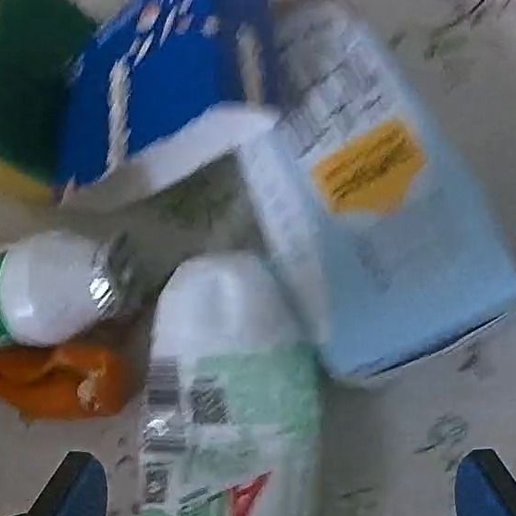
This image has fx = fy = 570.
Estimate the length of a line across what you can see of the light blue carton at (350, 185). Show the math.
True size ≈ 5.4 cm
Edge pixels: (262, 230), (444, 138)
Apparent size = √((444 − 262)² + (230 − 138)²) = 204 px
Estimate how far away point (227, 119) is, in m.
0.136
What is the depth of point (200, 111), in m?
0.133
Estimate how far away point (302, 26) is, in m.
0.155
